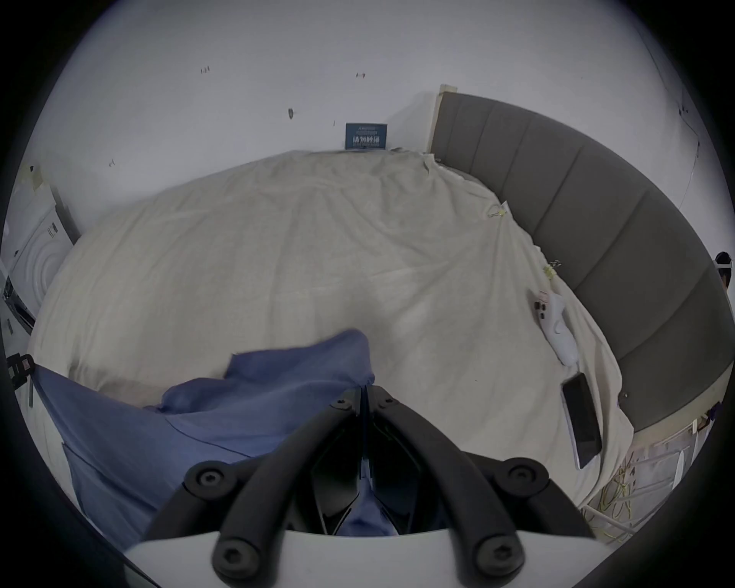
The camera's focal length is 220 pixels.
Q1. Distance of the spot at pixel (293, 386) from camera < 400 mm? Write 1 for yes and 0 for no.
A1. 1

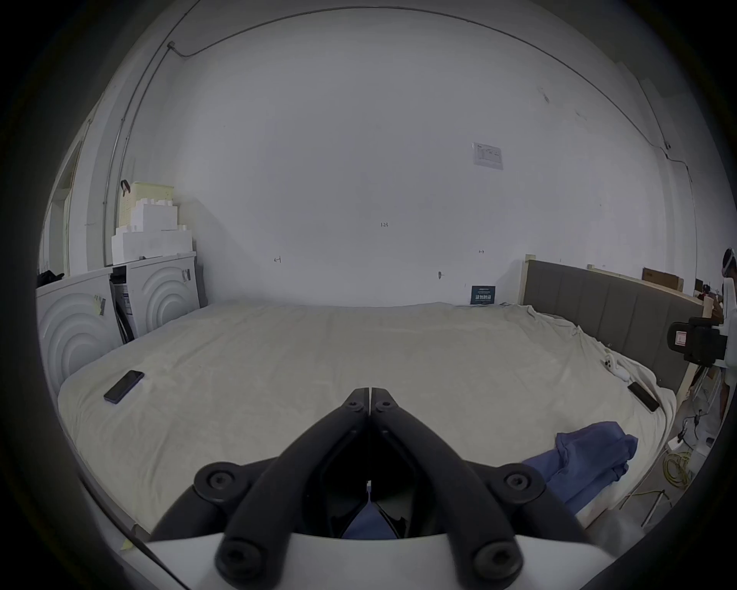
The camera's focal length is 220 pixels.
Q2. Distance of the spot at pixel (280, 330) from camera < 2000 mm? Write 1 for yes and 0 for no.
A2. 1

